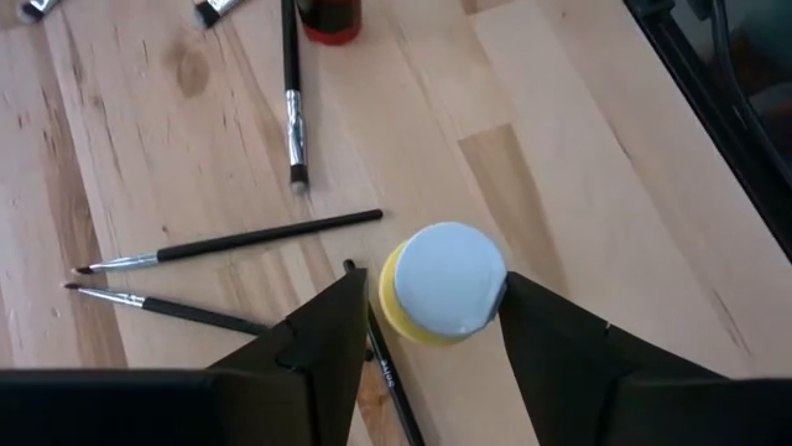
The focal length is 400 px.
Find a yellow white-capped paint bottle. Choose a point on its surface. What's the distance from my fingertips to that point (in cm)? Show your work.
Where the fingertips would meet: pixel (435, 296), depth ≈ 11.0 cm
Yellow white-capped paint bottle: pixel (443, 270), depth ≈ 9.5 cm
Ahead = object depth − fingertip depth = 9.5 − 11.0 = -1.5 cm
Right of the fingertips ≈ 0.1 cm
Down from the fingertips ≈ -0.9 cm
Total distance = √(ahead² + right² + down²) = √((-1.5)² + 0.1² + (-0.9)²) = 1.8 cm
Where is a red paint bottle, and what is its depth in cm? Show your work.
Location: (339, 19)
Edge pixels: (302, 22), (360, 22)
Size in the image = 360 − 302 = 58 px
True size ≈ 3.1 cm
Depth = focal length × true size / size in the image = 400 × 3.1 / 58 = 21.4 cm
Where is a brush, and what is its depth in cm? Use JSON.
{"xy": [182, 252], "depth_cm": 18.8}
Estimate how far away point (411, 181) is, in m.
0.208
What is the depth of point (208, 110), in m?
0.211
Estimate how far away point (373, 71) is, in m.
0.223
